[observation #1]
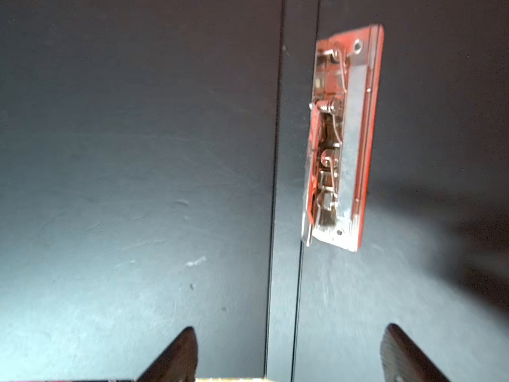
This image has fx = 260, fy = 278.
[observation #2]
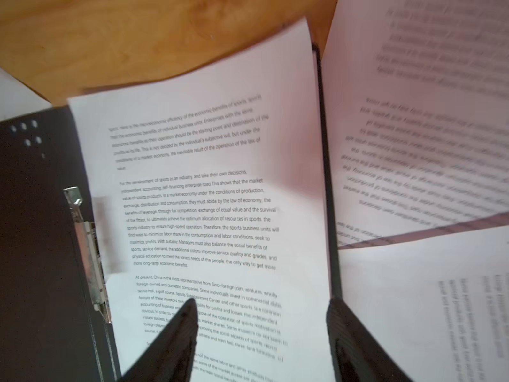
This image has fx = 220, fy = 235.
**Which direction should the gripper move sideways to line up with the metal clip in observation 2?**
left

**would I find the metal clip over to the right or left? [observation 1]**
right

